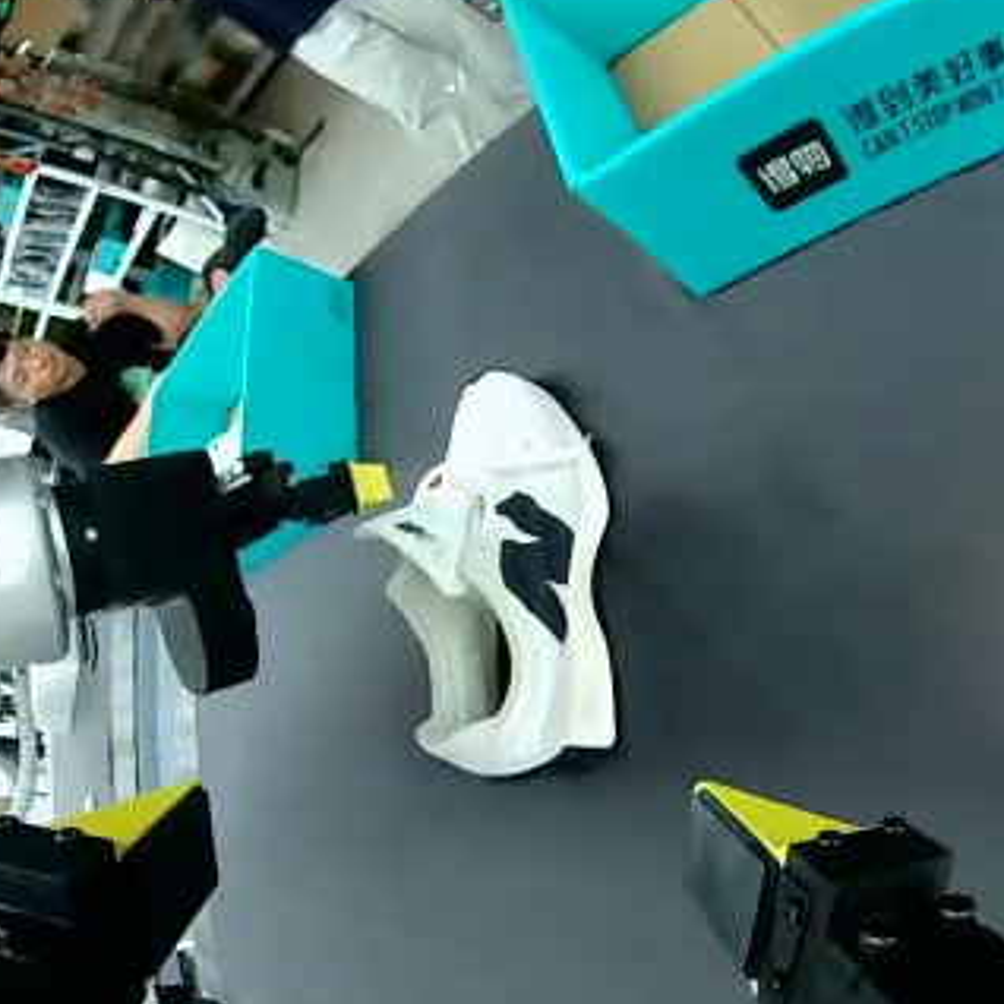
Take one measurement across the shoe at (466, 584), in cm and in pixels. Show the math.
True size ≈ 14.0 cm
Edges: (395, 605), (598, 546)
Apparent size = sqrt((598 - 395)^2 + (605 - 546)^2) = 211 px
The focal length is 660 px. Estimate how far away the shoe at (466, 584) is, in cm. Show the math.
Depth = focal length * true size / apparent size = 660 * 14.0 / 211 = 43.8 cm
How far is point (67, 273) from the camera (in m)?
3.309
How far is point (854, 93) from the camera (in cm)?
23.1
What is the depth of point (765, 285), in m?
0.369
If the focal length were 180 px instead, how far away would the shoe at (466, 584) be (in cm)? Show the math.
Depth = focal length * true size / apparent size = 180 * 14.0 / 211 = 11.9 cm
